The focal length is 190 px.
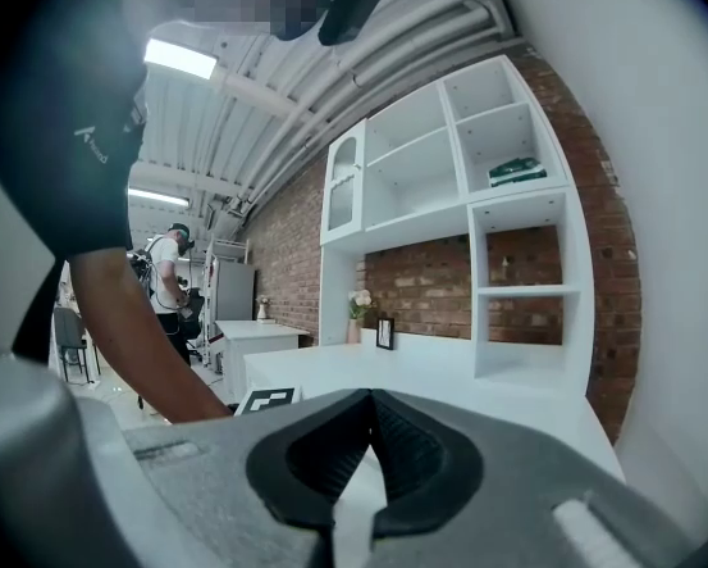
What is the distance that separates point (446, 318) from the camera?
0.821 meters

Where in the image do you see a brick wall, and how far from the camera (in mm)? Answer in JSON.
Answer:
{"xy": [409, 276], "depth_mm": 988}

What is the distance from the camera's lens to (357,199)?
0.829 m

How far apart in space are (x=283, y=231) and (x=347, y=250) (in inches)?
60.53

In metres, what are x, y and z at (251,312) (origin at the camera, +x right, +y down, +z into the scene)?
(-1.538, 0.414, 2.738)

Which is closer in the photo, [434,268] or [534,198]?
[534,198]

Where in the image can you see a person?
[165, 276]

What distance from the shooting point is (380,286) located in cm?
112.1

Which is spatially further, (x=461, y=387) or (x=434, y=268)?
(x=434, y=268)

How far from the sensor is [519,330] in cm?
58.6

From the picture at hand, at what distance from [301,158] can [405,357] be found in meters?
2.419

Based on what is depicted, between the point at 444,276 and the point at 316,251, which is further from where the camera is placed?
the point at 316,251

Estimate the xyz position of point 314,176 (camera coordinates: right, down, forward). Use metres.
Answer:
(-0.440, -1.152, 1.927)

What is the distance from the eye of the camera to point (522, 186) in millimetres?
374

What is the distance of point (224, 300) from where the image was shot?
2478 millimetres

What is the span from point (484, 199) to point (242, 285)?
119.24 inches

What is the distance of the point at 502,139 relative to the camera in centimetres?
51.9

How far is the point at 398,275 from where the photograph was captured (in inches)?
40.83

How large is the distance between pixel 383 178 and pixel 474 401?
3.239ft
